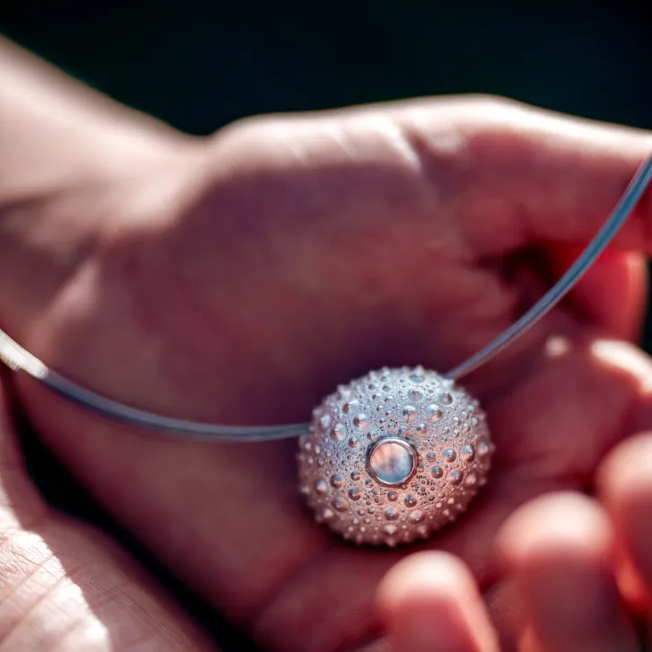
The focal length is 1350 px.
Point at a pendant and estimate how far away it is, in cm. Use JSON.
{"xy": [393, 457], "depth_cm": 14.2}
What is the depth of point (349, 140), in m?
0.16
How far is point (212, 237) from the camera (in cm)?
16.2
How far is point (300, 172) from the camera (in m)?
0.16
